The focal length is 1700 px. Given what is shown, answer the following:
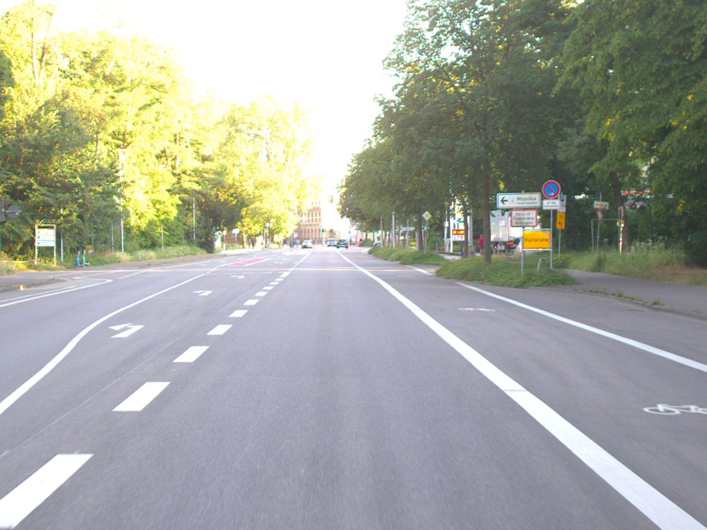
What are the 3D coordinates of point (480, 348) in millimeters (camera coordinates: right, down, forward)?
(1687, 1112, 22611)

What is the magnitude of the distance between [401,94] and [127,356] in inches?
1639

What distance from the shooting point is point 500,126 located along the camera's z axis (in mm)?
61309

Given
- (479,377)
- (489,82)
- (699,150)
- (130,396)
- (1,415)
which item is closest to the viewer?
(1,415)

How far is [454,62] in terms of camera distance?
63.8 metres

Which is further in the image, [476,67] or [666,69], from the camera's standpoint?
[476,67]

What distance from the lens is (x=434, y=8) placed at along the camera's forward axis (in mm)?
62855

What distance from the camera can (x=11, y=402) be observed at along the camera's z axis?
15.5 metres

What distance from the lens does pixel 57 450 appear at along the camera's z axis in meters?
11.9

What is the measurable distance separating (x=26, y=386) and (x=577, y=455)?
7.26 meters

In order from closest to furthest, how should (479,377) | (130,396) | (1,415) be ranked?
(1,415), (130,396), (479,377)

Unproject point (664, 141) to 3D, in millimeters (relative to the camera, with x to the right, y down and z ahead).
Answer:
(10359, -4090, 56635)

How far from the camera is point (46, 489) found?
32.9 feet

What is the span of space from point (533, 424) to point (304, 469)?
3279 millimetres

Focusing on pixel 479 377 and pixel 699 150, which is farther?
pixel 699 150

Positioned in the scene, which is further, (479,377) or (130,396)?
(479,377)

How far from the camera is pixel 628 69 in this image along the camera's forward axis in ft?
170

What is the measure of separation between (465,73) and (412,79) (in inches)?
95.2

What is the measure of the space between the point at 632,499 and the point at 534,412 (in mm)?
4775

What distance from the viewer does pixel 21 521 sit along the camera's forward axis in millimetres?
8936

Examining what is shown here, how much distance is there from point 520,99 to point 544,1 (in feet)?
12.2

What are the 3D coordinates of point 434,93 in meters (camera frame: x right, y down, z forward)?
(2.93, -6.17, 61.63)

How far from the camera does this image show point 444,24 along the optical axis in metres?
61.7
